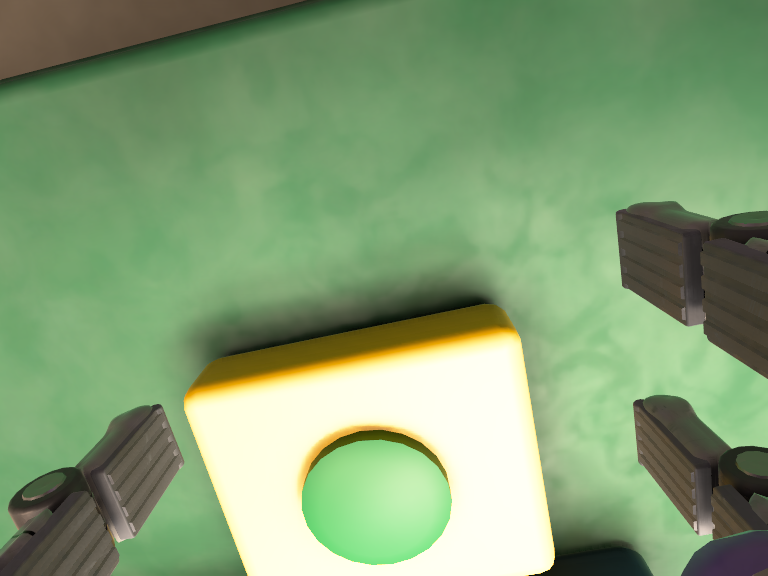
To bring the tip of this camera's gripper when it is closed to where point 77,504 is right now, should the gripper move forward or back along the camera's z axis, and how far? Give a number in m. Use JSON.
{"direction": "back", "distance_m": 0.036}

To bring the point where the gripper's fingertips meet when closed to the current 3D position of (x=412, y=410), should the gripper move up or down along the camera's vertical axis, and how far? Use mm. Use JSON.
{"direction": "down", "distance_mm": 27}

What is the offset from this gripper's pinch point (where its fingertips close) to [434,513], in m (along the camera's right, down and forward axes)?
(0.021, 0.075, 0.092)

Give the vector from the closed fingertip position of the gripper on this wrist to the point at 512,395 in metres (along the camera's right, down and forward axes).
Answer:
(0.055, 0.020, 0.087)

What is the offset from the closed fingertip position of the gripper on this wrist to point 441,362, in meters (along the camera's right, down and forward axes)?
(0.023, 0.004, 0.082)

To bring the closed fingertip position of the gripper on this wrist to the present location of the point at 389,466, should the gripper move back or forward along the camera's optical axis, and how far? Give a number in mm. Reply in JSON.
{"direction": "forward", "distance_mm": 84}

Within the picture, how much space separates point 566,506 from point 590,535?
26 millimetres

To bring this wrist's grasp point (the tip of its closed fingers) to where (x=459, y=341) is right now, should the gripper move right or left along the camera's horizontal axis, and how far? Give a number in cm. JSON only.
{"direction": "right", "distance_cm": 3.1}

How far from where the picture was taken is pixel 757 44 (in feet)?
0.747

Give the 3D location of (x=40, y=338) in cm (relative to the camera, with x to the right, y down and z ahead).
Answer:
(-18.3, 2.7, 27.6)

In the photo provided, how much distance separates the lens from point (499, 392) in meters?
0.230

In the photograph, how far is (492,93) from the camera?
0.236m

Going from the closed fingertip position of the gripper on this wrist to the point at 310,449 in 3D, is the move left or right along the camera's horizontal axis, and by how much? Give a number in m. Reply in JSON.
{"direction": "left", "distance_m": 0.037}

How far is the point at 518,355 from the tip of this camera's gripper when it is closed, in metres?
0.102

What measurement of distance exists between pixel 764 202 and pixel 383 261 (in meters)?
0.185

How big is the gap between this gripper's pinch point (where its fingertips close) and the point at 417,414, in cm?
9.5

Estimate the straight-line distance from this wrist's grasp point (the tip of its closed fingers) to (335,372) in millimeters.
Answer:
90

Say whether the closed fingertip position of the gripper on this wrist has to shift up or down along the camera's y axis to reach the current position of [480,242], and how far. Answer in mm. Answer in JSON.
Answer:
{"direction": "up", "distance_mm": 51}

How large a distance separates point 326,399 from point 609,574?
7.67 inches

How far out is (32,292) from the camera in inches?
10.56
